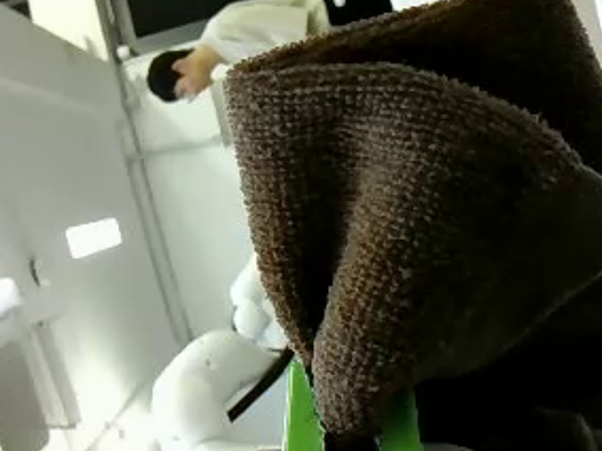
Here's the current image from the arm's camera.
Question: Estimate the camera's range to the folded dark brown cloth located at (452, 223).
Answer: 11.7 centimetres

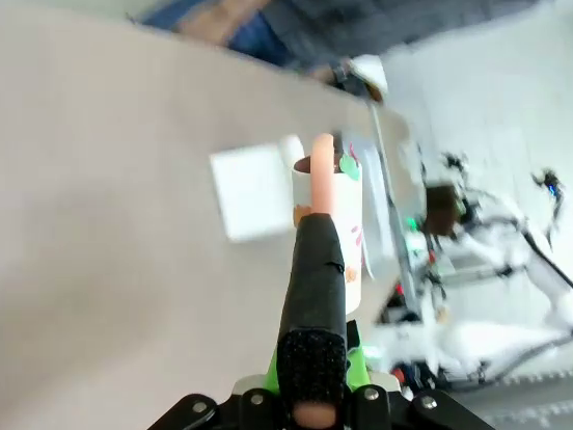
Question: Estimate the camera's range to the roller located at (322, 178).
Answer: 18.1 centimetres

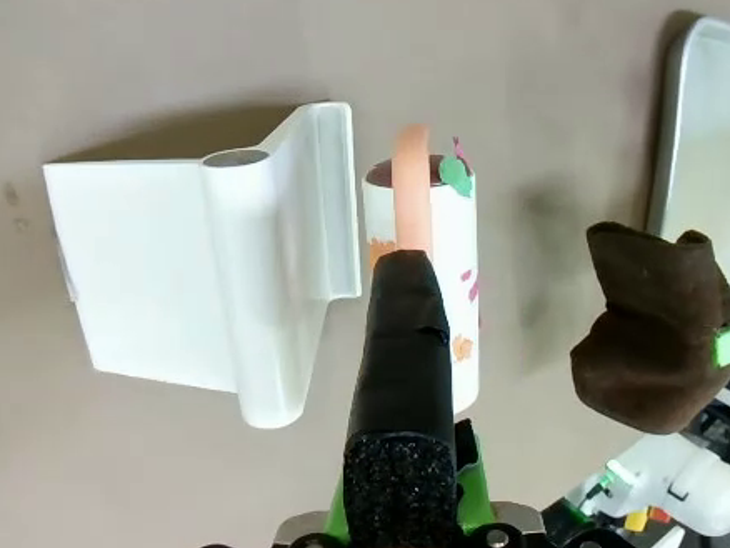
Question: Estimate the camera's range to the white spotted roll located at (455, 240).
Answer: 19.8 centimetres

